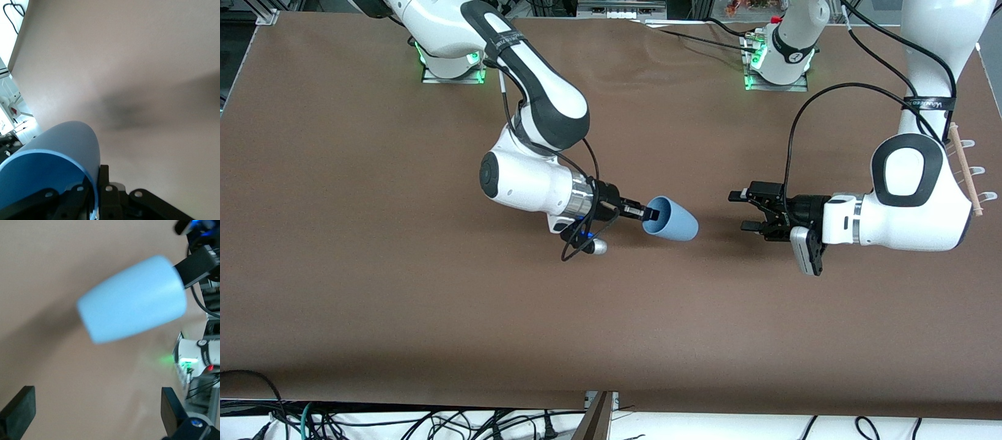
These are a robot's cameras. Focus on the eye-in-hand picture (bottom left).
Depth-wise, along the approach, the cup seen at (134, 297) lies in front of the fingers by 90 millimetres.
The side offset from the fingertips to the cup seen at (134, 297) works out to 35 millimetres to the right.
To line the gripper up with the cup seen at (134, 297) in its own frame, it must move 69 millimetres up.
